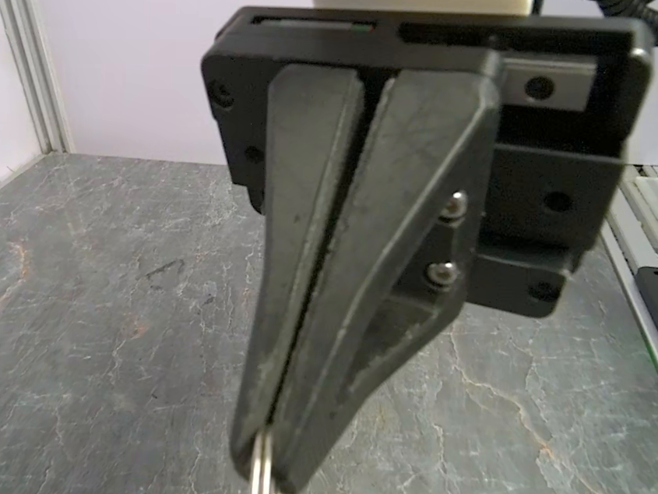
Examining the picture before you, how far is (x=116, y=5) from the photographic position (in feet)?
2.17

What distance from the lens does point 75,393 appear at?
0.38 metres

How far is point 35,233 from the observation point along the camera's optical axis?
1.808ft

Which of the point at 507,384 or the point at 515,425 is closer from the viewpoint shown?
the point at 515,425

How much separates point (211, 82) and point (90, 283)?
0.41 meters

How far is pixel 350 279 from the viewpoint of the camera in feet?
0.32

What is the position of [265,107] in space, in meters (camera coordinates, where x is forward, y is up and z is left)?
(0.131, 0.033, 0.016)

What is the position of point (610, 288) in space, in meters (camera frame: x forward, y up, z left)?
(0.496, -0.034, -0.241)

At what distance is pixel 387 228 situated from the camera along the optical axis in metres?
0.10

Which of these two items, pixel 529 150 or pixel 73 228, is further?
pixel 73 228

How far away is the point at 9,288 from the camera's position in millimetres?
472

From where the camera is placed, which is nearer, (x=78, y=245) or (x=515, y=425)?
(x=515, y=425)

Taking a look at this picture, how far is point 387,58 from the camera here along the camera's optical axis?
0.12 m

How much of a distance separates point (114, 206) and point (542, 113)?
22.24 inches

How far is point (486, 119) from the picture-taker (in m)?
0.10

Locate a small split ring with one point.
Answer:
(261, 485)

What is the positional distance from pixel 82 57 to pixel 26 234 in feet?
0.92

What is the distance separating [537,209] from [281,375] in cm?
7.4
